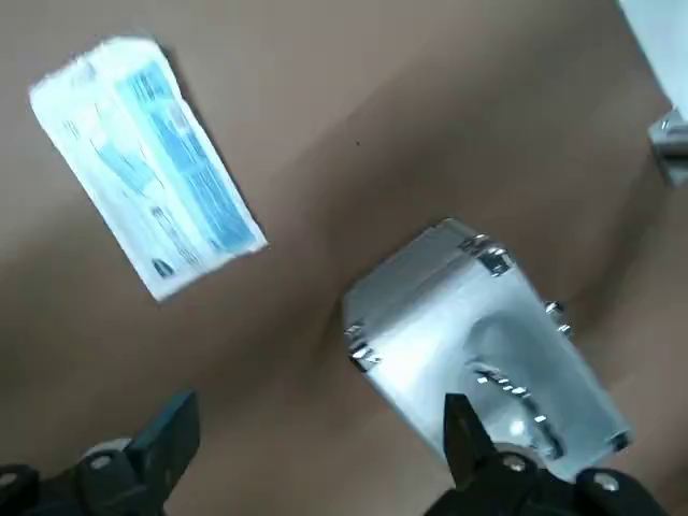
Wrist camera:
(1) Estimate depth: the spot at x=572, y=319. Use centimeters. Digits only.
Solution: 52.8
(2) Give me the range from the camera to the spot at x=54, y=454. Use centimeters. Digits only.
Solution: 52.7
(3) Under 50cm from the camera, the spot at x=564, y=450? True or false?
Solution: true
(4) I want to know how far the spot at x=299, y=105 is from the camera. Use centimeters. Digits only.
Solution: 43.9
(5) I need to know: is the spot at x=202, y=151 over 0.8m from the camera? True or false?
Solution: false
